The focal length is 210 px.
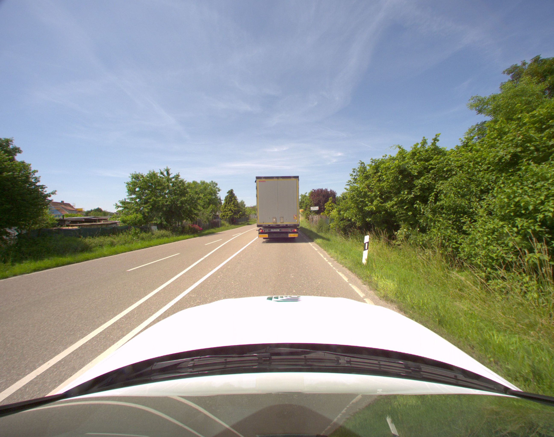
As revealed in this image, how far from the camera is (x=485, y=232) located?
487cm

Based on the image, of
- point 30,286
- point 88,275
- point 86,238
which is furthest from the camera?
point 86,238

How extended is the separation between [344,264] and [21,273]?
10.4m

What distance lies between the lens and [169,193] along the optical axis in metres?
21.8

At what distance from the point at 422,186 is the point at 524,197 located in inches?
135

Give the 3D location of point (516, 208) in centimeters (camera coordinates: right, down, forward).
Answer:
(422, -15, 370)

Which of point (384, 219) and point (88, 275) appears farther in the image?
point (384, 219)

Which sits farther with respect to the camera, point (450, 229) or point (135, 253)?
point (135, 253)

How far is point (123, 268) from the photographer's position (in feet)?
22.3

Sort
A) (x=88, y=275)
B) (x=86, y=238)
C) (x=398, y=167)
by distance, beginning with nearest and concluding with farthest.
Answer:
(x=88, y=275) < (x=398, y=167) < (x=86, y=238)

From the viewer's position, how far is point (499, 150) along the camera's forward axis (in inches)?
204

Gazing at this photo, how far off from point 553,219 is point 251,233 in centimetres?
1857

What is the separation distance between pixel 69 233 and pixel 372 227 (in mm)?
16534

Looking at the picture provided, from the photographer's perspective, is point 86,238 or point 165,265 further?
point 86,238

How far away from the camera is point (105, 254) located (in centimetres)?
999

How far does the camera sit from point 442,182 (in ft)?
21.7

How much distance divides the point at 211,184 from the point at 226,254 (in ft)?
181

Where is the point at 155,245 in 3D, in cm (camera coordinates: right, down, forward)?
(-824, 183, 1363)

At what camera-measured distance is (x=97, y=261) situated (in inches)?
345

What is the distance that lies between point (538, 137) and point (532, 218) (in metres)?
3.31

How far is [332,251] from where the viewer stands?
823cm

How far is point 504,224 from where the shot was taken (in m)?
3.97

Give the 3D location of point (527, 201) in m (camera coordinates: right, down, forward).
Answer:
(4.28, -0.27, 3.60)
